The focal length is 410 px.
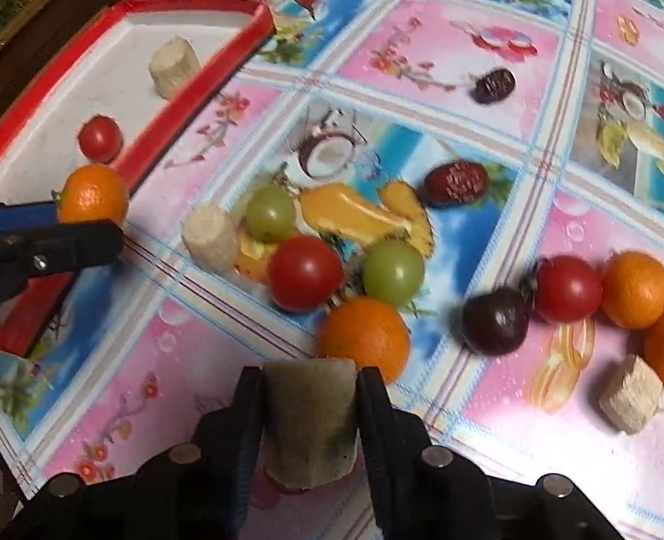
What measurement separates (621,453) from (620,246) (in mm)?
97

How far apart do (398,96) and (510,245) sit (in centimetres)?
11.0

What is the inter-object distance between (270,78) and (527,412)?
241mm

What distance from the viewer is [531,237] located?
0.172 metres

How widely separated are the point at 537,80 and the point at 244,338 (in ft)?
0.746

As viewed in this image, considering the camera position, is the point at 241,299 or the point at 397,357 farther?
the point at 241,299

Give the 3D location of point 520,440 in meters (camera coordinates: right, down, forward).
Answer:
(0.076, 0.067, 0.139)

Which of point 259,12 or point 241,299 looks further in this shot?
point 259,12

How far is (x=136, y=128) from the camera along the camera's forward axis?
0.247m

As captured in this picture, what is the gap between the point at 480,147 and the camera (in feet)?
0.644

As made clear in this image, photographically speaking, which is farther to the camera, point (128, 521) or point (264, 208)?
point (264, 208)

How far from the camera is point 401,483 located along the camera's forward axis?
7.2 cm

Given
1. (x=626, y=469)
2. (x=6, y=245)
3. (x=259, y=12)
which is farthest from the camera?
(x=259, y=12)

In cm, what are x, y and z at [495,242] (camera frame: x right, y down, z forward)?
(7.5, -1.3, 17.4)

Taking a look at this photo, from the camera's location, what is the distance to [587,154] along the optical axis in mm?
184

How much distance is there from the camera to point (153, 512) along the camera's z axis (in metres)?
0.057

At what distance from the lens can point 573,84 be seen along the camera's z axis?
0.205 metres

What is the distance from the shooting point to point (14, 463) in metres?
0.155

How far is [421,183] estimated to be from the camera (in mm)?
193

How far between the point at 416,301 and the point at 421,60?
159 millimetres

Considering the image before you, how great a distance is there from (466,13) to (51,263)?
11.92 inches

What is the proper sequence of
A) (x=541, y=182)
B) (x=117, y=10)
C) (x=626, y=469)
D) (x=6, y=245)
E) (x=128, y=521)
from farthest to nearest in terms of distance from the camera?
(x=117, y=10) → (x=541, y=182) → (x=626, y=469) → (x=6, y=245) → (x=128, y=521)

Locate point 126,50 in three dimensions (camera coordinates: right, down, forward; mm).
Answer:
(-189, -208, 303)
